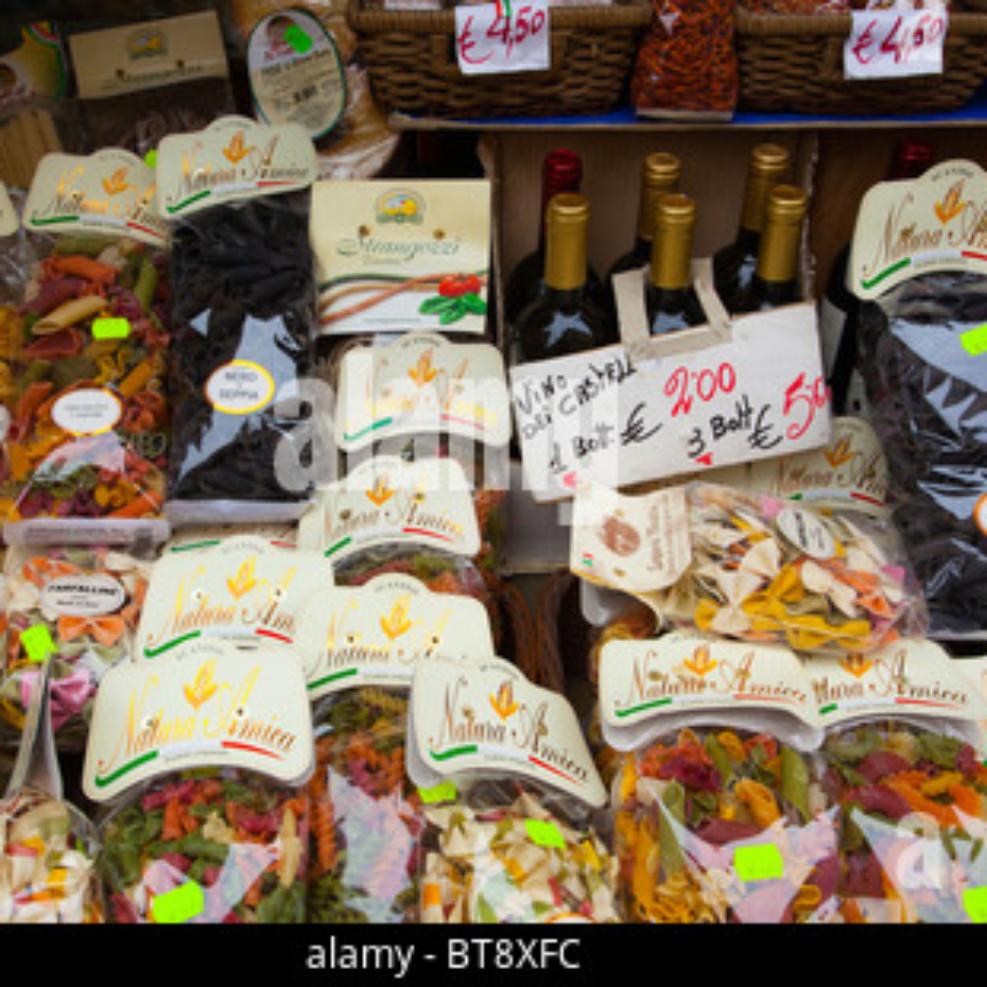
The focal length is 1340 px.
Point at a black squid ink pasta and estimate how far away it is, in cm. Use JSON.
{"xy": [243, 361], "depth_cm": 95.7}
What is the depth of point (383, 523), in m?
0.921
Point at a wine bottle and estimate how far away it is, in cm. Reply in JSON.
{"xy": [845, 297], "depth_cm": 105.3}
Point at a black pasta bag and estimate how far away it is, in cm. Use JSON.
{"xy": [969, 450], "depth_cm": 88.7}
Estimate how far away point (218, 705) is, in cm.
77.3
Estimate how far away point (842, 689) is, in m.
0.812
